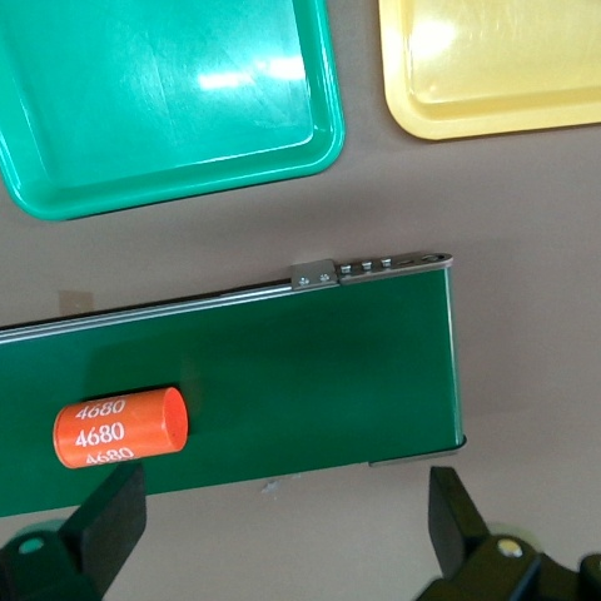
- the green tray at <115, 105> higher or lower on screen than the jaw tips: higher
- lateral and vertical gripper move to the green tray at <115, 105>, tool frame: 14 cm left, 18 cm up
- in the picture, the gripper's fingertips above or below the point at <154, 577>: above
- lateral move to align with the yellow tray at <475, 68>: 13 cm right
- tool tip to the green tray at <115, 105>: 32 cm
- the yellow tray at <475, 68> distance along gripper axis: 22 cm
